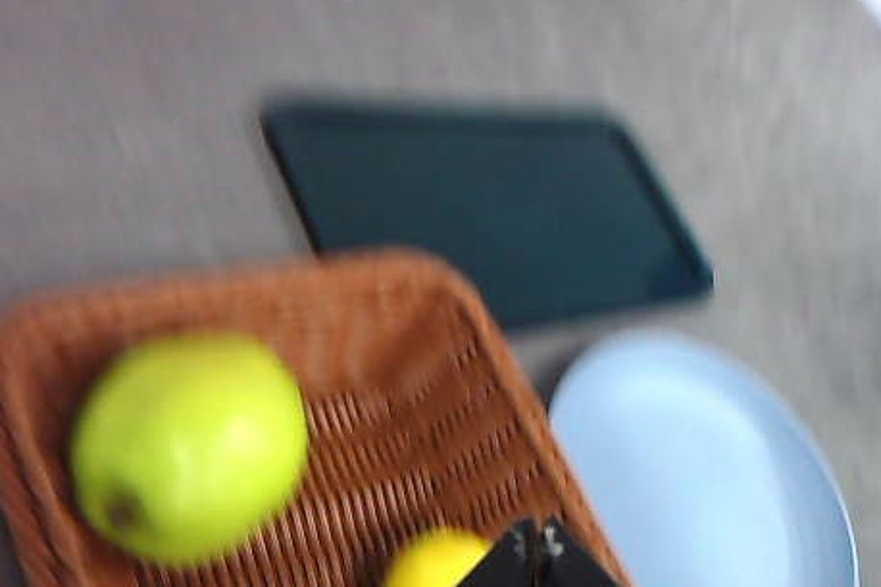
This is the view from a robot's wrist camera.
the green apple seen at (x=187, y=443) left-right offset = 0.111 metres left
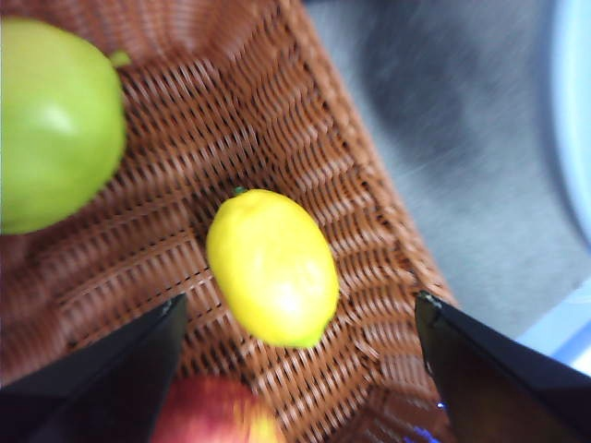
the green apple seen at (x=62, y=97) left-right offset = 0.088 metres left
